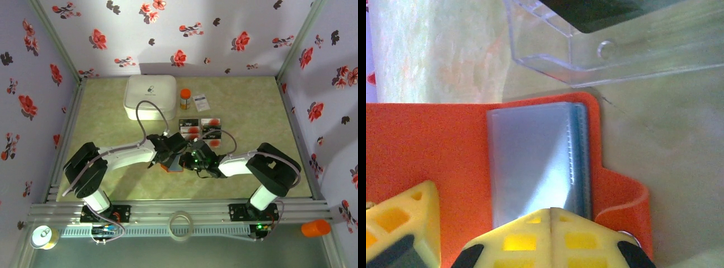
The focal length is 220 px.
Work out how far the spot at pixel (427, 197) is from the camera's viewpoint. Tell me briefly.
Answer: Depth: 3.8 inches.
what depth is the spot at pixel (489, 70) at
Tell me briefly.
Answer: The camera is 5.5 inches from the spot at pixel (489, 70).
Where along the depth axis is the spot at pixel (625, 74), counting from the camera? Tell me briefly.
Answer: 3.1 inches from the camera.
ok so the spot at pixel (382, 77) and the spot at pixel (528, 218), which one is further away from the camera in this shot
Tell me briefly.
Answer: The spot at pixel (382, 77) is deeper.
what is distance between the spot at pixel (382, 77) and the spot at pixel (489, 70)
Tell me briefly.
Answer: They're about 15.4 inches apart.
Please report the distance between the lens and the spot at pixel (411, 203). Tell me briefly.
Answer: It's roughly 3.6 inches from the lens.
